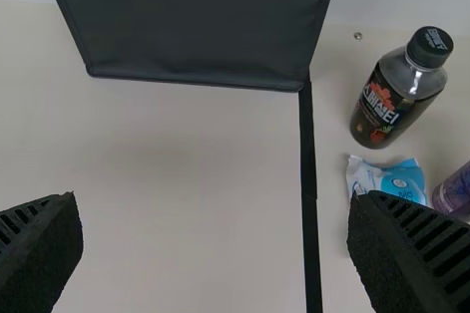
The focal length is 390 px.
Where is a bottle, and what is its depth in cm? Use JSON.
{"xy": [407, 79], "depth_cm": 40.1}
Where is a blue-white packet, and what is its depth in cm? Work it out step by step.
Pixel: (400, 178)
Opposite edges: (346, 178), (424, 182)
Size in the image = √((424 − 346)² + (182 − 178)²) = 78 px
Real size ≈ 8.6 cm
Depth = focal length × real size ÷ size in the image = 390 × 8.6 ÷ 78 = 43.0 cm
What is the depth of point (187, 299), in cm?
41.1
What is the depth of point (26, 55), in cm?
52.6
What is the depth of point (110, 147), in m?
0.478
